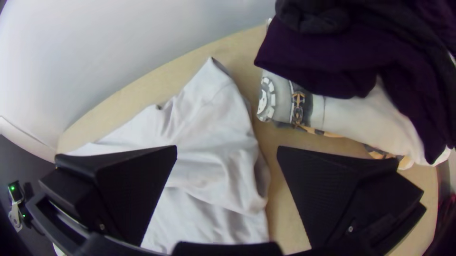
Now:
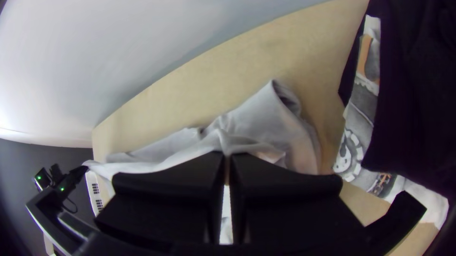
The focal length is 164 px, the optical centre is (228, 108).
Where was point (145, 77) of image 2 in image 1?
[122, 82]
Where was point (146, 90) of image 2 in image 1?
[120, 91]
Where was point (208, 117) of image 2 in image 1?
[165, 99]
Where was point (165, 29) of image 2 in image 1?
[147, 39]
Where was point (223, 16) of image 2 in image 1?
[189, 37]
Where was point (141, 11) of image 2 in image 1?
[135, 21]
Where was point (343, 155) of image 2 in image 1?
[261, 97]
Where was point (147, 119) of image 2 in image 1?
[116, 112]
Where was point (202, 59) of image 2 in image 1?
[169, 64]
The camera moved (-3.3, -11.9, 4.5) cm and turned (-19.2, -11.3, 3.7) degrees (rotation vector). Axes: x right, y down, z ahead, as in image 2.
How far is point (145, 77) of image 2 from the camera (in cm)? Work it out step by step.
Same point in image 1: (122, 82)
Lens distortion: too large to triangulate
Depth by eye ≈ 36.5 cm
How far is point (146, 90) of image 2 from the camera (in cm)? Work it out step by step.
Same point in image 1: (120, 91)
Lens distortion: too large to triangulate
Depth by eye ≈ 34.8 cm
